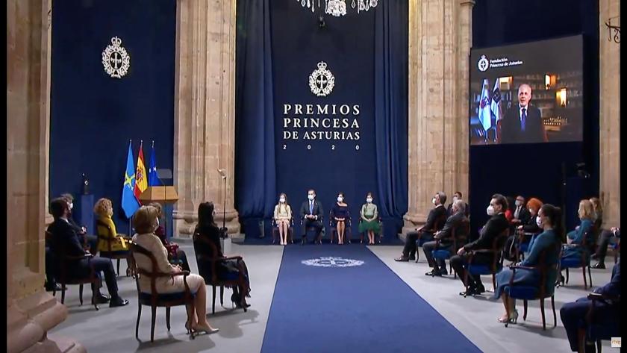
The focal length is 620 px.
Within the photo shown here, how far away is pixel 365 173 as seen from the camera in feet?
44.7

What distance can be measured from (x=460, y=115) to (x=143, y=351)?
9.49 m

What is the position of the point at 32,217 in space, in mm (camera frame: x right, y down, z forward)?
(-1403, 205, 3070)

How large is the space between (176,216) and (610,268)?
25.4ft

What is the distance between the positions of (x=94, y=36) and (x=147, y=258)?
7.89 m

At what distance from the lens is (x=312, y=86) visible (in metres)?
13.6

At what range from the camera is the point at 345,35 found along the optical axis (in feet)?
44.8

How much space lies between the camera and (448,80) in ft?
40.9

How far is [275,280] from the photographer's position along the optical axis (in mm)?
7809

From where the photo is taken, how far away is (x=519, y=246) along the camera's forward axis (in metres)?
8.34

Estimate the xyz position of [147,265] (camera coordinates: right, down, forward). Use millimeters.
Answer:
(-1274, 681, 4719)

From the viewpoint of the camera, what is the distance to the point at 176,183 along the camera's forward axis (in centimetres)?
1227

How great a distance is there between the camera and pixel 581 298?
4.11 m

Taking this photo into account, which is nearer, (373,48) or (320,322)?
(320,322)

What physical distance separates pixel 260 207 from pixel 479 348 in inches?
352

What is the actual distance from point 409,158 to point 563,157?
3.35 metres

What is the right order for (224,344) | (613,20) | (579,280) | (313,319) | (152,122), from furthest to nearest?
(152,122)
(613,20)
(579,280)
(313,319)
(224,344)

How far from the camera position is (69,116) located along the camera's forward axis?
11.0m

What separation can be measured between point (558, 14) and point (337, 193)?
569 centimetres

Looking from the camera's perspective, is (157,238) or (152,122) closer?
(157,238)

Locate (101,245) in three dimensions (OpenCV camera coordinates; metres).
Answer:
(-2.47, 0.80, 7.15)

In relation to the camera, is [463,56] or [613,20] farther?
[463,56]

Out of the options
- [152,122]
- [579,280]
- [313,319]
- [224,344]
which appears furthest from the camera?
[152,122]
